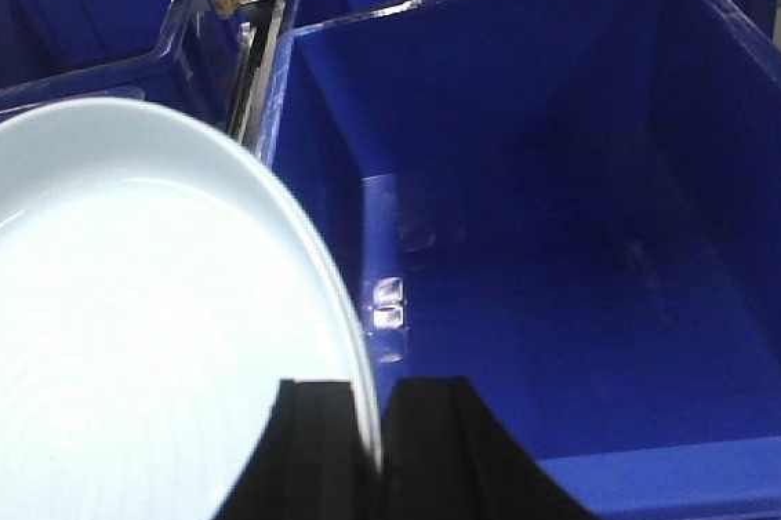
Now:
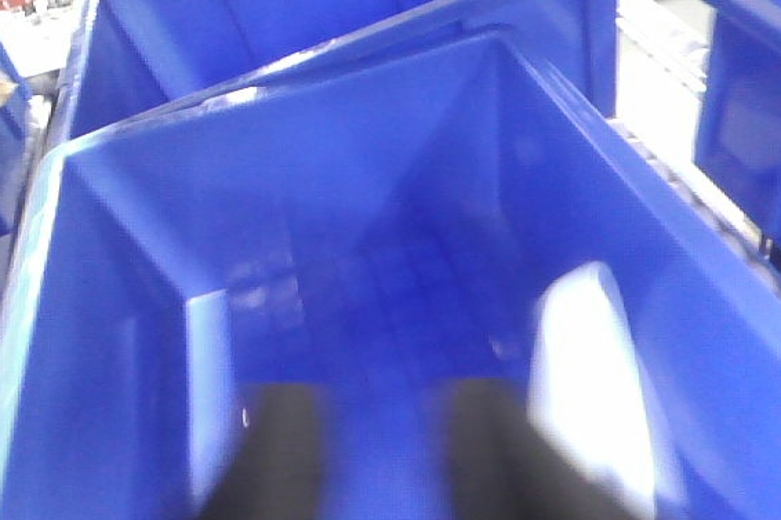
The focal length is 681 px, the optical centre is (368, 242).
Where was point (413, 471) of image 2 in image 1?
[540, 308]
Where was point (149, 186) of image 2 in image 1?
[350, 72]
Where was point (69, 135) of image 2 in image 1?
[294, 26]
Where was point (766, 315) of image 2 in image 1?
out of view
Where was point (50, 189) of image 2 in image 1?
[283, 59]
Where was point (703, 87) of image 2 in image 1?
out of view
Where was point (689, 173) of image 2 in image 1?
out of view
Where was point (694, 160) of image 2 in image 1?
out of view
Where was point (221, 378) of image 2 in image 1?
[387, 234]
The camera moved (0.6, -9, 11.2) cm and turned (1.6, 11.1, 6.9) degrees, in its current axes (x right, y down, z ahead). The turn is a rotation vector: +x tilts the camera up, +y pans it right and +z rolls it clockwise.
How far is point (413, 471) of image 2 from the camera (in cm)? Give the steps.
Same point in image 1: (540, 308)
Lens distortion: small
With the camera's turn undone = (540, 308) rotated by (-1.6, -11.1, -6.9) degrees = (413, 312)
Shift in y = 312 - 471 = -159 px
Pixels from centre = 312 - 242 = 70 px
Depth = (focal length · move down - pixels from centre · move ahead) / shift = (681 · (-9) - 70 · 11.2) / (-159) = (-6129 - 784) / (-159) = -6913 / (-159) = 43.5 cm
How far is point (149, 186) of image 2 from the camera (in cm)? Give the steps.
Same point in image 1: (350, 72)
Lens distortion: small
With the camera's turn undone = (350, 72) rotated by (-1.6, -11.1, -6.9) degrees = (197, 99)
Shift in y = 99 - 186 = -87 px
Pixels from centre = 99 - 242 = -143 px
Depth = (focal length · move down - pixels from centre · move ahead) / shift = (681 · (-9) - (-143) · 11.2) / (-87) = (-6129 - (-1601.6)) / (-87) = -4527.4 / (-87) = 52.0 cm
